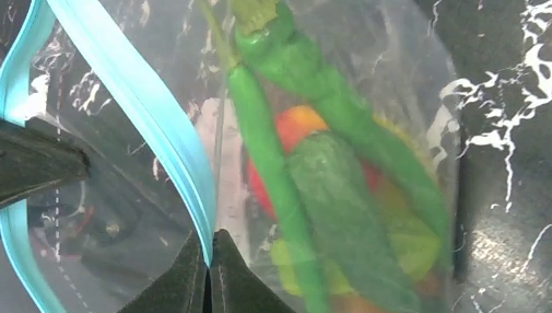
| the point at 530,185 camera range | 0.32 meters |
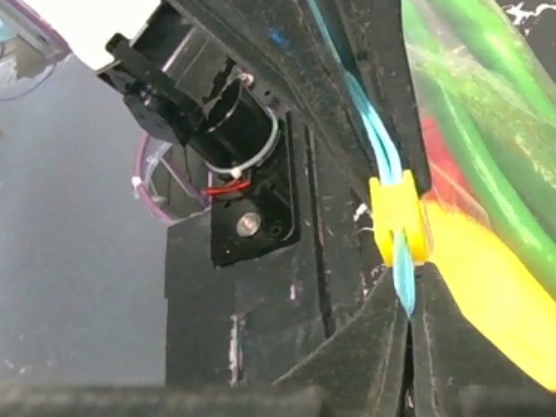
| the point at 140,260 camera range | 0.54 meters |
